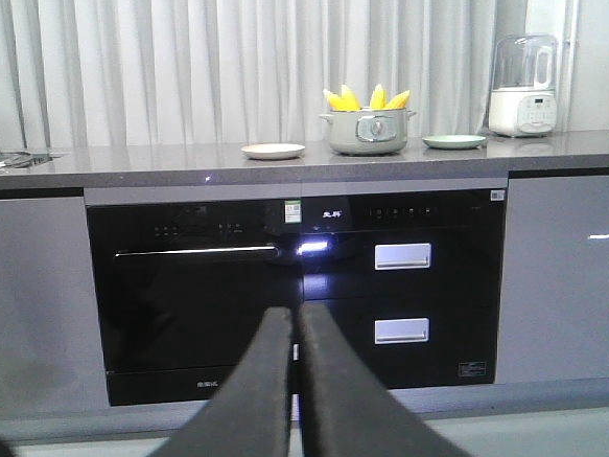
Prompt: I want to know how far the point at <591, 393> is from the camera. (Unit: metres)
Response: 1.714 metres

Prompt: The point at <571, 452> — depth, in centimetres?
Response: 150.9 centimetres

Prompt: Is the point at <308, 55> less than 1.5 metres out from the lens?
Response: no

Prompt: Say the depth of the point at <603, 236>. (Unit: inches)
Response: 61.4 inches

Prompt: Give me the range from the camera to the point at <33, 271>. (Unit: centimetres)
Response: 141.6 centimetres

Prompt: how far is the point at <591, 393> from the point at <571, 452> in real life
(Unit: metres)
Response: 0.283 metres

